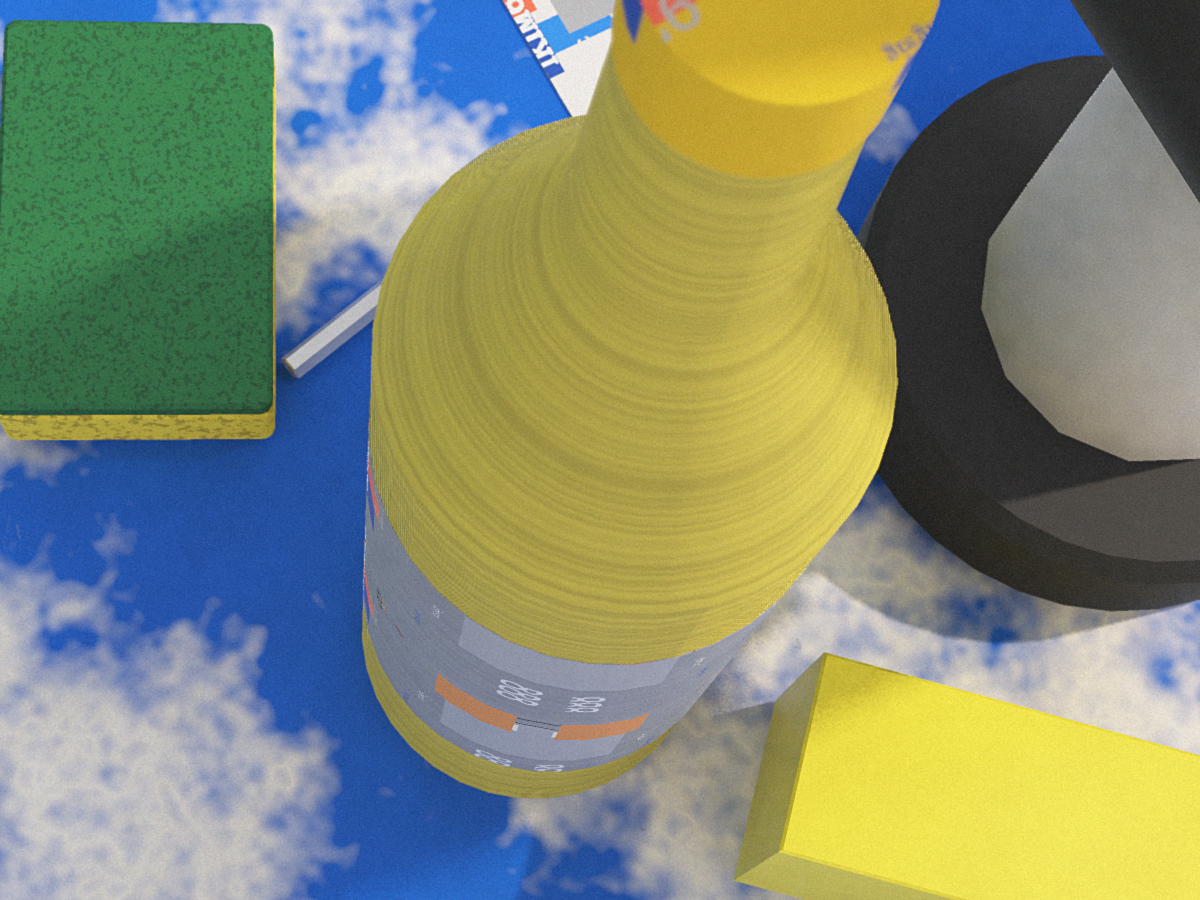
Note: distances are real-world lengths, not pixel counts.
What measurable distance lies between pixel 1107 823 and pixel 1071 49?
8.10 inches

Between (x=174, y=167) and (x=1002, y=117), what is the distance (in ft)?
0.609

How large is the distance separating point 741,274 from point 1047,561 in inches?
9.92

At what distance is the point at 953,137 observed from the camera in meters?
0.508

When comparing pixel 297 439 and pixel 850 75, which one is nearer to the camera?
pixel 850 75

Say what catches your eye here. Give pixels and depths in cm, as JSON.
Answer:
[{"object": "sponge", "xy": [137, 230], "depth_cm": 49.1}]

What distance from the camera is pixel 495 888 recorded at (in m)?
0.484

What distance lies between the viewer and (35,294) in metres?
0.484

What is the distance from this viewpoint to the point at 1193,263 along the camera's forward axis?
40.4cm

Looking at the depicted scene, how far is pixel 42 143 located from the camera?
0.494 m

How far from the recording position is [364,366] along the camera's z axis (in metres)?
0.514

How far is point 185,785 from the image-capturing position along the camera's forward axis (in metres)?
0.483

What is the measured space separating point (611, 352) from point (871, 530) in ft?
0.822

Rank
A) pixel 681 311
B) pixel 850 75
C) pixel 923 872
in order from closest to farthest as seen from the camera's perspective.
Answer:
pixel 850 75, pixel 681 311, pixel 923 872

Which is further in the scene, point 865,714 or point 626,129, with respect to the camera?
point 865,714

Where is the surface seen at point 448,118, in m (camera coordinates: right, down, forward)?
(-0.036, -0.078, 0.534)

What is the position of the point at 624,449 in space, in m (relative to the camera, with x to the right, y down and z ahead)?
(0.003, 0.000, 0.286)

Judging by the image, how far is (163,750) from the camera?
484 mm
